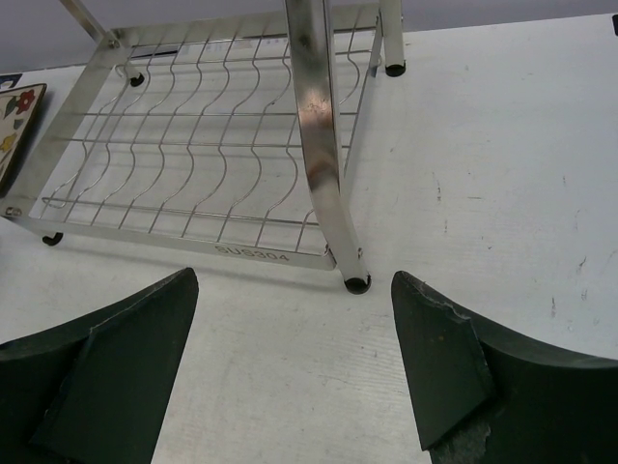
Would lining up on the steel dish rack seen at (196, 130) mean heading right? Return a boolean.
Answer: False
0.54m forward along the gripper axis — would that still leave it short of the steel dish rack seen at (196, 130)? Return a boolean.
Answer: False
